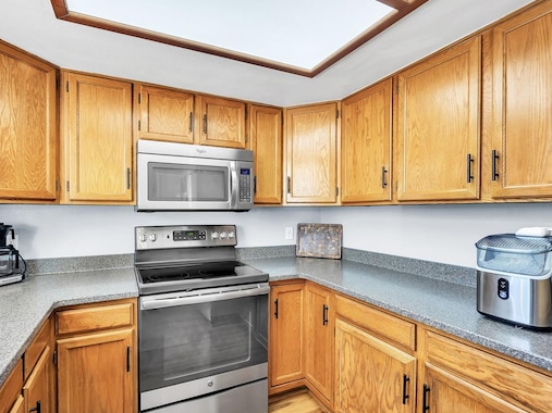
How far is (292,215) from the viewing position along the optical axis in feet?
9.05

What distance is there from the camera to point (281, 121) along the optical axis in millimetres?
2411

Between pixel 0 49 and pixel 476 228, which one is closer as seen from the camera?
pixel 0 49

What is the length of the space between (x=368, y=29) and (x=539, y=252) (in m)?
1.13

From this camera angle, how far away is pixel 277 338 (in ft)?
6.62

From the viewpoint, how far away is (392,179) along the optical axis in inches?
74.5

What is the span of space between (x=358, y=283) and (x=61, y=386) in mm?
1690

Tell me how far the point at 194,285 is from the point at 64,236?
103 centimetres

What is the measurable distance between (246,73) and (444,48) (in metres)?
1.04

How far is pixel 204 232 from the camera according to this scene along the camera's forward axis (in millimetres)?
2297

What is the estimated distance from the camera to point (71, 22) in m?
1.22

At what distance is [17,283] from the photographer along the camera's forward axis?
1.61m

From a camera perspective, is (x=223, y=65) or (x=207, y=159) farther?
(x=207, y=159)

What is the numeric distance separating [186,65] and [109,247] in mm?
1358

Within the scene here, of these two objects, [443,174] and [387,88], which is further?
[387,88]

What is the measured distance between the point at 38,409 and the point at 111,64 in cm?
174

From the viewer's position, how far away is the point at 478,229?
1770 millimetres

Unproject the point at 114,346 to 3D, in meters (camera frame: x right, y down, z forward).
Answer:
(-0.87, 0.75, 1.51)

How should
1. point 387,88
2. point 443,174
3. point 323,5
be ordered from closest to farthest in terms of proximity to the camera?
point 323,5 < point 443,174 < point 387,88

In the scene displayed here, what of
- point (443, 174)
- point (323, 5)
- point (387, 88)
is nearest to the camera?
point (323, 5)

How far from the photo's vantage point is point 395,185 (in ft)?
6.15

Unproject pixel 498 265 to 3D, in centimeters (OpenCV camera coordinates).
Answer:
(87, 24, 124)

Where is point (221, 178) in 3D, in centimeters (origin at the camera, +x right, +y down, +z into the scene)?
(-40, -20, 208)
